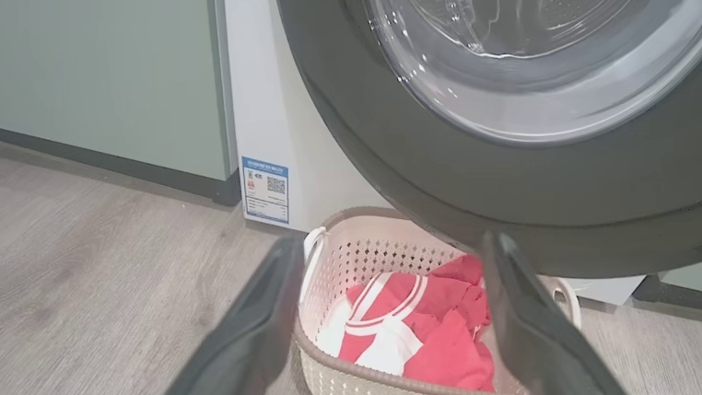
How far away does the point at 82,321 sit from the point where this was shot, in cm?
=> Roughly 63.1 cm from the viewpoint.
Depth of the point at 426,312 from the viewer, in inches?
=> That's 22.2 in.
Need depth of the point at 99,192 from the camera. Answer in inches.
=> Maybe 33.1 in.
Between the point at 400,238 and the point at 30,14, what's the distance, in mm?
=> That's roughly 564 mm.
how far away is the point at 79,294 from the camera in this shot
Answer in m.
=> 0.667 m.
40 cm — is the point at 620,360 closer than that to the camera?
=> no
